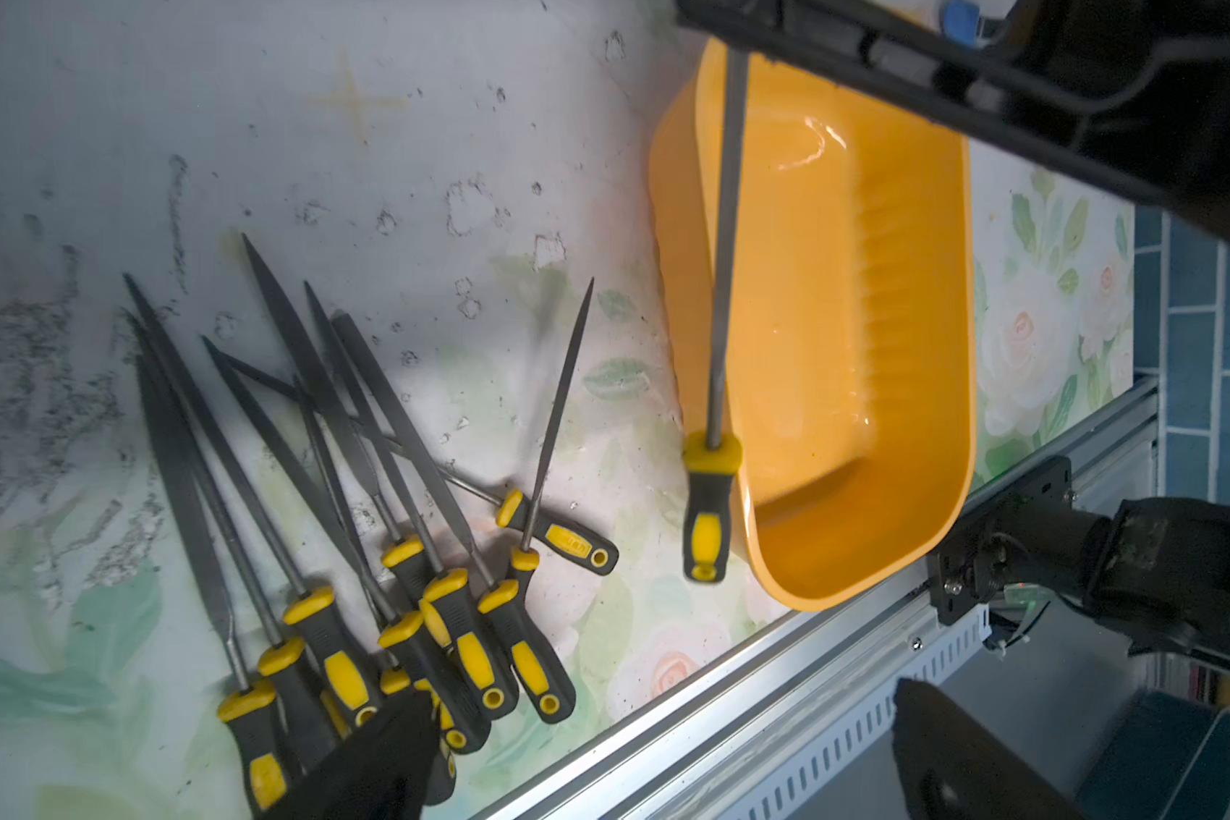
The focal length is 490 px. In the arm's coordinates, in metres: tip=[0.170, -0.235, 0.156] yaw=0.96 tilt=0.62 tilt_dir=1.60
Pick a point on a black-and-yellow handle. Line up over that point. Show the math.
Black-and-yellow handle: at (246, 709)
Spot straight below the gripper: (512, 497)
Offset right in the image: about -0.096 m
Offset up in the image: about -0.061 m
Image right, in the arm's axes = (cos(yaw), sin(yaw)) = (cos(0.96), sin(0.96)) = (0.574, 0.819)
Image up, in the arm's axes = (-sin(yaw), cos(yaw)) = (-0.819, 0.574)
Move = offset right * image right + offset up * image up = -0.096 * (0.574, 0.819) + (-0.061) * (-0.819, 0.574) = (-0.005, -0.114) m
Target = tip + move = (0.170, -0.235) + (-0.005, -0.114) = (0.165, -0.349) m
Distance to move = sqrt((-0.005)^2 + (-0.114)^2) = 0.114 m
Lined up to begin with (within 0.02 m)? 0.114 >= 0.02, so no
